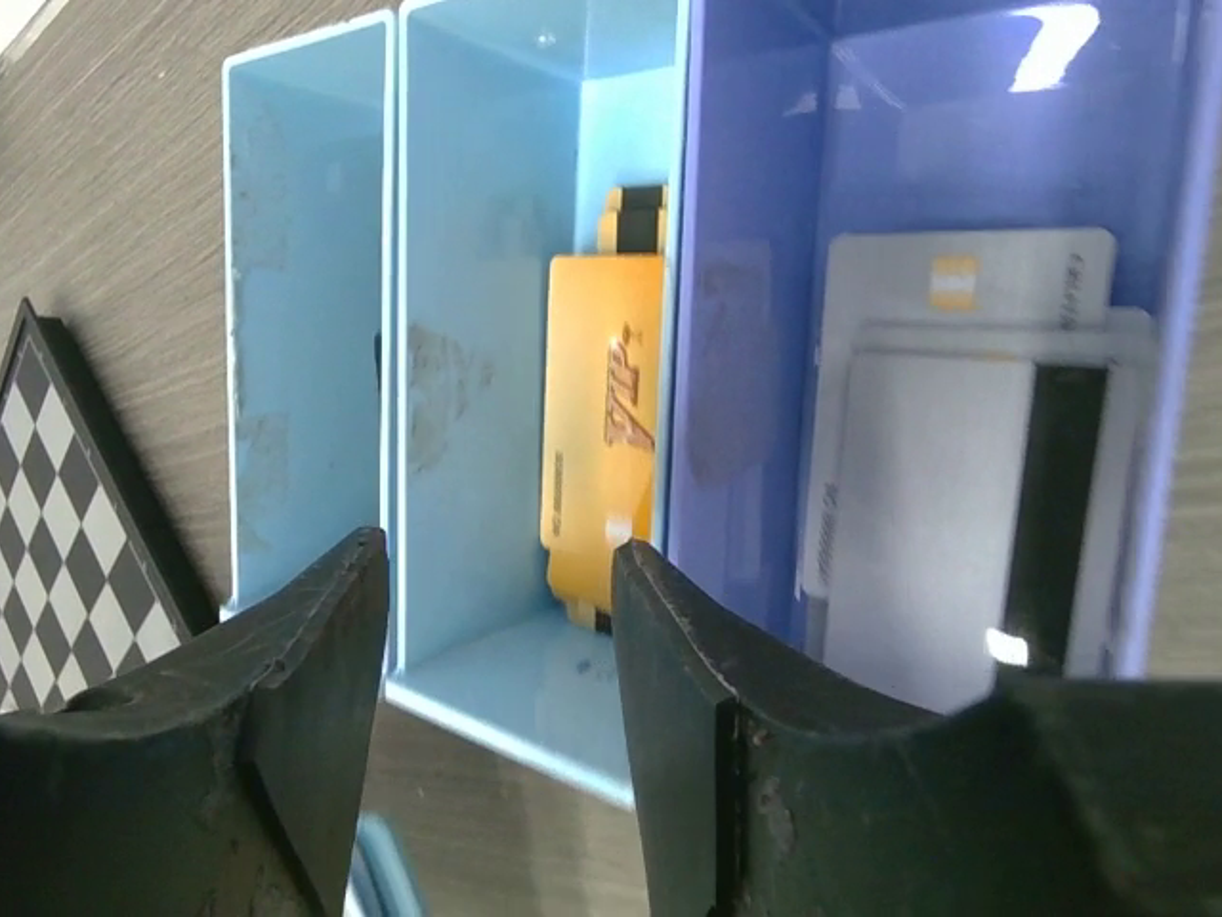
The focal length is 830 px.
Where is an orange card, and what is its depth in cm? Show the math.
Pixel: (602, 440)
Edge pixels: (591, 624), (605, 253)
Span in the image = sqrt((605 - 591)^2 + (624 - 253)^2) = 371 px
True span: about 10.6 cm
Depth = focal length * true span / span in the image = 830 * 10.6 / 371 = 23.7 cm
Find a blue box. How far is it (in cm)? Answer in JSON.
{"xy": [302, 287], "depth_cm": 25.8}
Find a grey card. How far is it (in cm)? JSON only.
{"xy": [961, 306], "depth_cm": 17.3}
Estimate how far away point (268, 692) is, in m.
0.077
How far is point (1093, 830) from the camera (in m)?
0.031
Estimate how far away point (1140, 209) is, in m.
0.159
